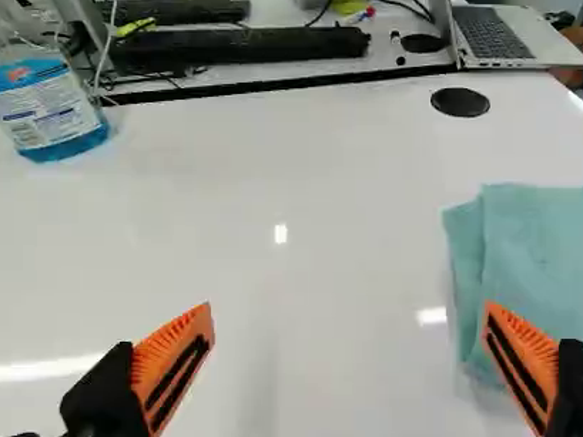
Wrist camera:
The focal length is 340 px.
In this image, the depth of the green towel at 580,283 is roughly 25.0 centimeters.
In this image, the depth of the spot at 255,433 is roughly 22.6 centimeters.
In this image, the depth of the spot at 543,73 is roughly 54.0 centimeters.
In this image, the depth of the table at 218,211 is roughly 39.4 centimeters.
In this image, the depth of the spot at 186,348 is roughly 15.8 centimeters.
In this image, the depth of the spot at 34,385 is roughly 27.4 centimeters.
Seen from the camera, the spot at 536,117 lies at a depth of 45.8 centimeters.
